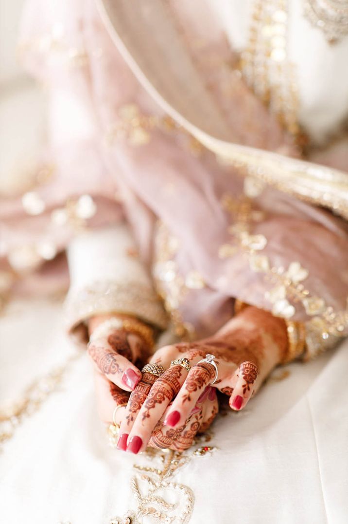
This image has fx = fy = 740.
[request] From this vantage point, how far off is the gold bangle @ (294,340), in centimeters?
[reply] 75.0
